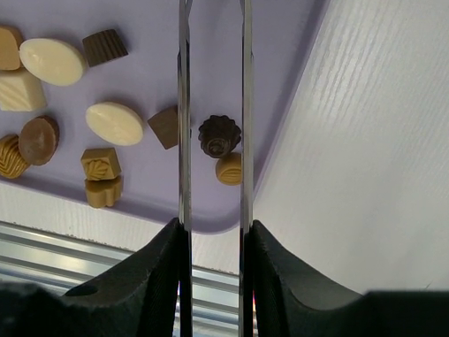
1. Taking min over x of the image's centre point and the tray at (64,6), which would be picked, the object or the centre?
the object
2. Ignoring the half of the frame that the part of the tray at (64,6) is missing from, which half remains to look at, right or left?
left
